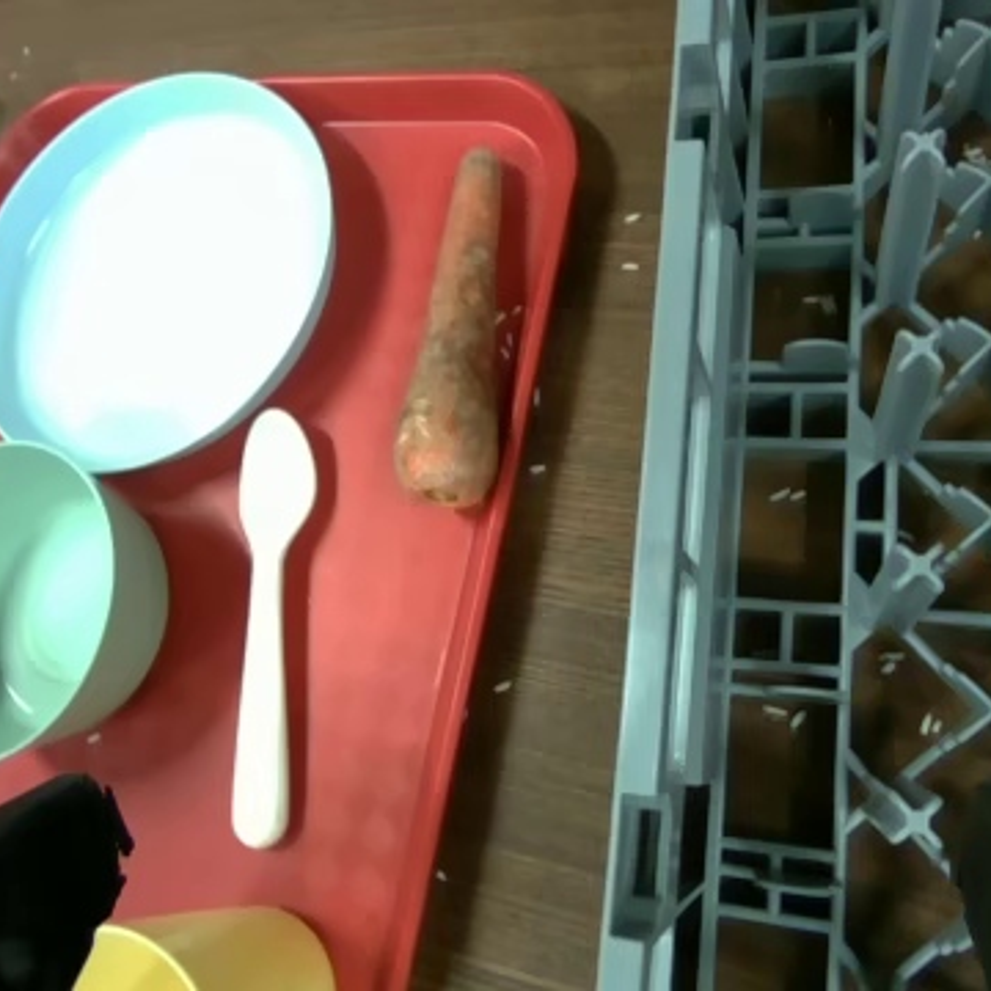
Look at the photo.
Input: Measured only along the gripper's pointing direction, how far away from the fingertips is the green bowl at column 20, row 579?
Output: 251 millimeters
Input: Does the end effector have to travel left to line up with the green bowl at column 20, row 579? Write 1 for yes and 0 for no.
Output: 1
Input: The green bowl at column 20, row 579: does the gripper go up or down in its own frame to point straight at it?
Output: down
